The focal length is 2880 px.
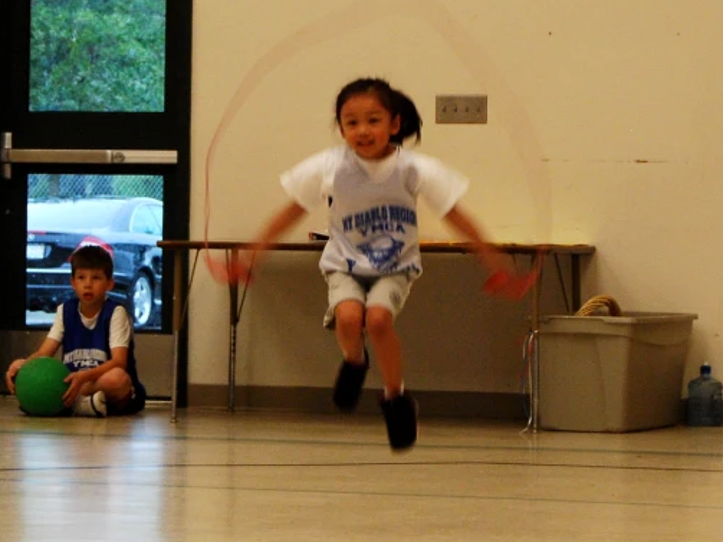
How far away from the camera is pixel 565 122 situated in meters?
12.8

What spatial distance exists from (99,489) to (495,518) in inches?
49.8

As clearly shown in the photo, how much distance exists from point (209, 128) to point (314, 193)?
193 inches

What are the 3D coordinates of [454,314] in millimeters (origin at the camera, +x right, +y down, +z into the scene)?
(417, 193, 12857)

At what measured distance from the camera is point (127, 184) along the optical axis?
44.4 ft

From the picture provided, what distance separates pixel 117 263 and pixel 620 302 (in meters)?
2.46

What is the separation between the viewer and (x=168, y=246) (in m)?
11.6

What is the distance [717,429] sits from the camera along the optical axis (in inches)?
472

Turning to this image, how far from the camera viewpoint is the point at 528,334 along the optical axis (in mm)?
12671

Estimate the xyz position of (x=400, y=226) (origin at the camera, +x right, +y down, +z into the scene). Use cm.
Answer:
(11, -13, 823)

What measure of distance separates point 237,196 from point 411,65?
3.26ft

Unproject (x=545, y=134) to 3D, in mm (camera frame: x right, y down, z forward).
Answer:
(815, -605, 12747)

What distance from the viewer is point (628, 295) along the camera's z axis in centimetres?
1269

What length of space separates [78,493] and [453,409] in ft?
18.0

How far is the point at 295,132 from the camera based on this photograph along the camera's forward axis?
13023 mm

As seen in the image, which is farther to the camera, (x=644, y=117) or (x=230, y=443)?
(x=644, y=117)

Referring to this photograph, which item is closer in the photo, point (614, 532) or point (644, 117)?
point (614, 532)

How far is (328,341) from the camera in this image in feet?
42.7

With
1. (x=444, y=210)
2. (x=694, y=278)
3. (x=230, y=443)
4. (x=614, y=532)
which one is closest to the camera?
(x=614, y=532)

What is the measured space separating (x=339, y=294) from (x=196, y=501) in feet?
3.28

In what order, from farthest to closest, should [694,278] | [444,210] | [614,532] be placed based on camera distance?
1. [694,278]
2. [444,210]
3. [614,532]

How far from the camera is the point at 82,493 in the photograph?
7497 millimetres

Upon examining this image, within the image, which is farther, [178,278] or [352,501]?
[178,278]
